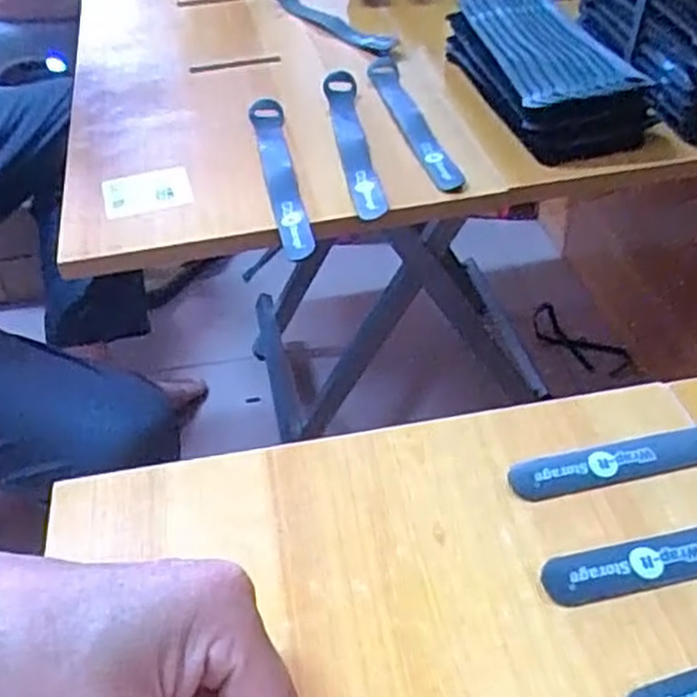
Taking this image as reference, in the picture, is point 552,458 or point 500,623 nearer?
point 500,623

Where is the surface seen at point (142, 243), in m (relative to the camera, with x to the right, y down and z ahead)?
(-0.132, -0.067, 0.478)

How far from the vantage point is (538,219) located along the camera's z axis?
1.22 meters

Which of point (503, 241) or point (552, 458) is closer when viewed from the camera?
point (552, 458)

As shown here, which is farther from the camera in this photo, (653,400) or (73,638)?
(653,400)

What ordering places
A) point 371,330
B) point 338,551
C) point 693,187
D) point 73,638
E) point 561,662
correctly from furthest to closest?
point 693,187 → point 371,330 → point 338,551 → point 561,662 → point 73,638

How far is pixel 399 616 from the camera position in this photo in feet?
0.96

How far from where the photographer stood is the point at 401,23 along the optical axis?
772 mm

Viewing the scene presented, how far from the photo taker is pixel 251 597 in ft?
0.76

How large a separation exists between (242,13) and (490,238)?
57.5cm

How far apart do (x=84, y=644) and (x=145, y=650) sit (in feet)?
0.06

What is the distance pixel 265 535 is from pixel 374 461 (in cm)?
6.2

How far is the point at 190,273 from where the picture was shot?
1.26 m

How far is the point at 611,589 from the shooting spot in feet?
0.97

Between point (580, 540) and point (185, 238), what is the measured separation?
305 mm

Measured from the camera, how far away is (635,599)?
0.29 m

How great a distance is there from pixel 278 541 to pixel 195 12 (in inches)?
26.66

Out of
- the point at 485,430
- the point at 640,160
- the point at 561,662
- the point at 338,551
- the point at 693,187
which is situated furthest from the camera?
the point at 693,187

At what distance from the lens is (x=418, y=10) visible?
0.76 metres

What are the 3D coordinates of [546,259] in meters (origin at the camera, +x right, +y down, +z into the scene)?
(0.339, -0.153, 1.291)

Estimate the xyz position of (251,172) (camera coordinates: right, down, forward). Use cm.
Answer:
(-7.2, -13.1, 55.8)

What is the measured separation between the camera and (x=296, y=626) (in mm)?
293

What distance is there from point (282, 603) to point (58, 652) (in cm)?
10.5
